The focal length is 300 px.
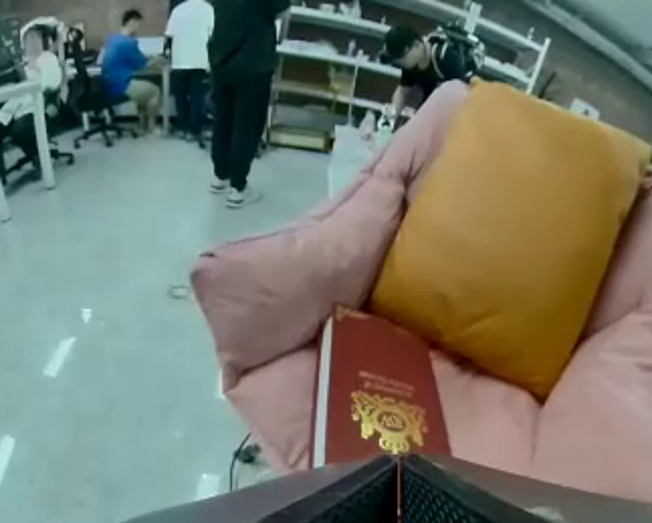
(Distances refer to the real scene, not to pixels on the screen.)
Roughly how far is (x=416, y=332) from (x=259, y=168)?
2.322 meters

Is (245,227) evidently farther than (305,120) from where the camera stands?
No

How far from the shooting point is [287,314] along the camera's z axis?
0.393 meters

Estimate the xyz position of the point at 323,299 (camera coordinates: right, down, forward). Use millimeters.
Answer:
(-4, 54, 431)

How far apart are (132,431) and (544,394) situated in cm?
97.3

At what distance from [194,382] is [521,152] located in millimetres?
993

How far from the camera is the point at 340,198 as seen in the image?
52.0 cm

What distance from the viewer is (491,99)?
48.0 centimetres

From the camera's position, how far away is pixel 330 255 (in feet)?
1.434

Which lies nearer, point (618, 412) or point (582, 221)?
point (618, 412)

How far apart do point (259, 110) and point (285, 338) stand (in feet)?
5.725

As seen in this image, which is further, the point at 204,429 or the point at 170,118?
the point at 170,118

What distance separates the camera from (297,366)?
394 mm

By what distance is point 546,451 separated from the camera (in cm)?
26.5

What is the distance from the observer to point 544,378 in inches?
14.53

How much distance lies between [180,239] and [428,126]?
1.324m

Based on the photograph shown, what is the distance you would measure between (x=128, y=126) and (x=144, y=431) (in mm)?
3509

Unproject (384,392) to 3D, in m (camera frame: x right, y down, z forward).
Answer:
(0.067, 0.157, 0.337)

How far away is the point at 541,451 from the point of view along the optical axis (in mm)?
275

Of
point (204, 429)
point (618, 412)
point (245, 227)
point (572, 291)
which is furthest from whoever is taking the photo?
point (245, 227)

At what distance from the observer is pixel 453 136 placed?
1.668ft

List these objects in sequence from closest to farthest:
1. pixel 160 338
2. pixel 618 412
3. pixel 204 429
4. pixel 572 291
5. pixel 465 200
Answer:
pixel 618 412
pixel 572 291
pixel 465 200
pixel 204 429
pixel 160 338

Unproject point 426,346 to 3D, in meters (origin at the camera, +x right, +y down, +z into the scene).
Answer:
(0.176, 0.149, 0.501)
